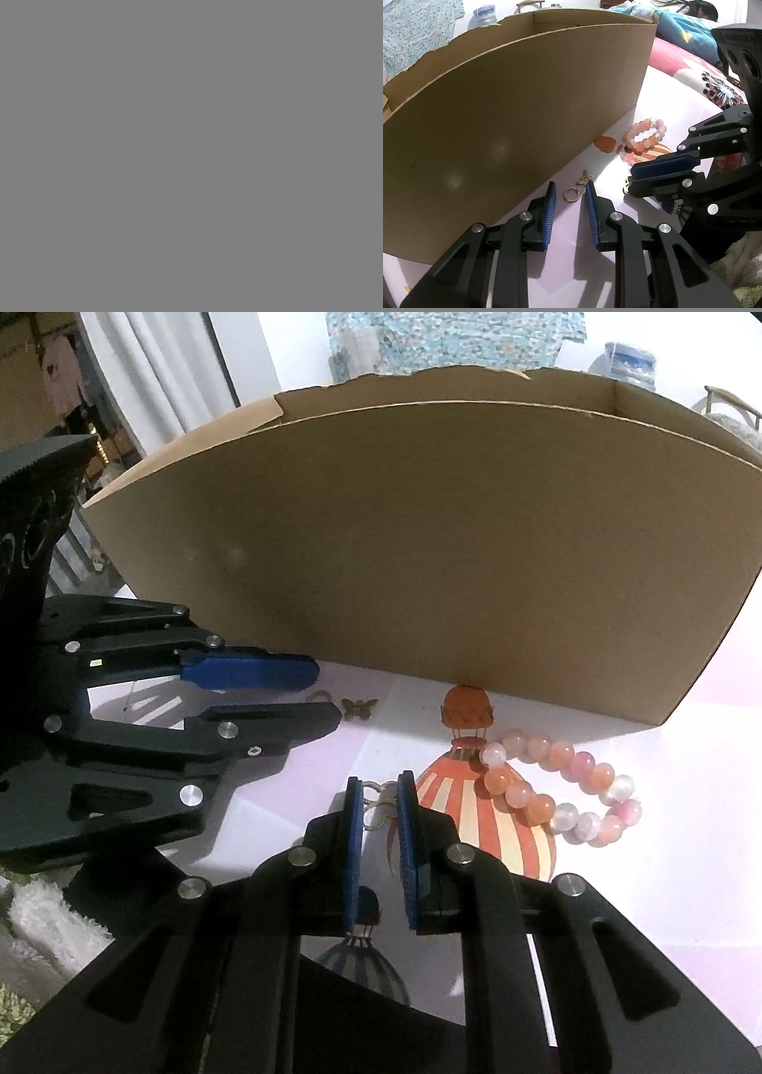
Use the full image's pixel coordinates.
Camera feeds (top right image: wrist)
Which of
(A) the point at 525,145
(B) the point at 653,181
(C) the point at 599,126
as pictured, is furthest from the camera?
(C) the point at 599,126

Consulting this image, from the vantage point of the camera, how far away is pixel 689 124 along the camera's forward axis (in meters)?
0.172

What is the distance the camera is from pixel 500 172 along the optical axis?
0.262ft

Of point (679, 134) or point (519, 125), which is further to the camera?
point (679, 134)

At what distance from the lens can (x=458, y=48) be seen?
0.492 ft

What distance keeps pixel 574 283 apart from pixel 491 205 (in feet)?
0.260

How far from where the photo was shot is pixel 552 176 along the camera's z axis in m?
0.136

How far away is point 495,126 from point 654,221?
0.425 ft

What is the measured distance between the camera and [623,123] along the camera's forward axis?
174 mm

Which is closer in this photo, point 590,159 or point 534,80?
point 534,80

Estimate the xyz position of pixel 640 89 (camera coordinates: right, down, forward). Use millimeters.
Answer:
(83, -78, 173)

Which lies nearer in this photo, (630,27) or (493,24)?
(630,27)

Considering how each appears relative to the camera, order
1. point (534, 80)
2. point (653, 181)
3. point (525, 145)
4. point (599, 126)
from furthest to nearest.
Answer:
point (599, 126), point (653, 181), point (525, 145), point (534, 80)

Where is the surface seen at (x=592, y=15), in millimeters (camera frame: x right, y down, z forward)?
(25, -172, 144)

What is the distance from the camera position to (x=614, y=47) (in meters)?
0.081

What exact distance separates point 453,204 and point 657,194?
127 mm

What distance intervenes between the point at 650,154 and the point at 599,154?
5.3 cm

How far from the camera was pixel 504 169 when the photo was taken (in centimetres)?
8.1

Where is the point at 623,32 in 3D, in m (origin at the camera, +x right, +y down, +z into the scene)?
(0.033, -0.077, 0.076)

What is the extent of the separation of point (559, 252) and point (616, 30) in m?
0.150

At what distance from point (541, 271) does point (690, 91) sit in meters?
0.304

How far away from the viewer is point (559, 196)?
0.414 feet

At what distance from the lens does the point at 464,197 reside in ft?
0.223
